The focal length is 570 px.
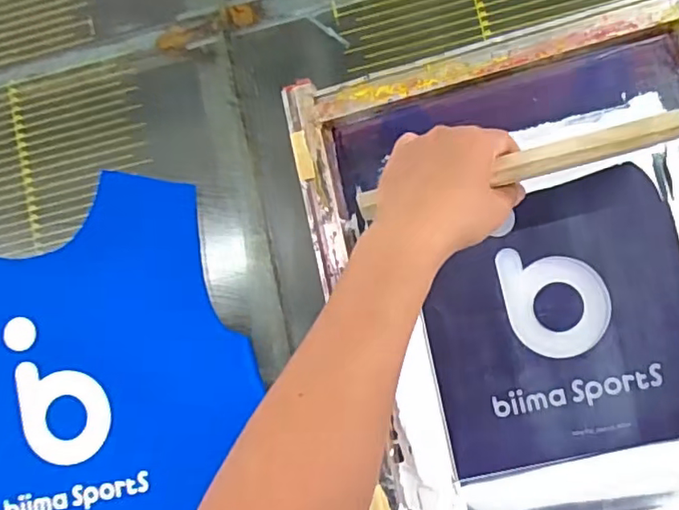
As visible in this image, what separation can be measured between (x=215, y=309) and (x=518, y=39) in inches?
15.49

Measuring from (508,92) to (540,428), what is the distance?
0.315 meters

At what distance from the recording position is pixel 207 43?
0.627 metres

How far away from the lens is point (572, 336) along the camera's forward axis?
493 mm

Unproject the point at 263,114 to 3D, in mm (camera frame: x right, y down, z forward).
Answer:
(-74, -144, 604)

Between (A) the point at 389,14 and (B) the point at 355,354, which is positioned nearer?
(B) the point at 355,354

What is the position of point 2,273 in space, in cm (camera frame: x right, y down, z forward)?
(-34.2, 2.0, 64.6)

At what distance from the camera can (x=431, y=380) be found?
52.4cm

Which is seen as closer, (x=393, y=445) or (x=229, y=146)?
(x=393, y=445)

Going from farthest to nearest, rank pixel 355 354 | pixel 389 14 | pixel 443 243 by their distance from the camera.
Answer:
pixel 389 14
pixel 443 243
pixel 355 354

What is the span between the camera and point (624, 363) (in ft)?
1.563

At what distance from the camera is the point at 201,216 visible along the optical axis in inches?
23.99

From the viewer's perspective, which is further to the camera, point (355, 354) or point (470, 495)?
point (470, 495)

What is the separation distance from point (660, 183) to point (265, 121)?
15.32 inches

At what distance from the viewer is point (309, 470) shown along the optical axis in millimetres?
284

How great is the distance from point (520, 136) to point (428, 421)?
0.281 metres

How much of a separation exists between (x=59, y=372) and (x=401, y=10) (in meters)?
0.507

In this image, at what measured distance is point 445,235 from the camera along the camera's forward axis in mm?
358

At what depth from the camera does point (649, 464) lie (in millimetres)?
470

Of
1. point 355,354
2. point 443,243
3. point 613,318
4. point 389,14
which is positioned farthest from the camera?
point 389,14

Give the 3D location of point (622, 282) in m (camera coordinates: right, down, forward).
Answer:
(0.254, 0.025, 0.480)

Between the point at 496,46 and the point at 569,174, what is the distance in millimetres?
136

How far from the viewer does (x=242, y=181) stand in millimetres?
605
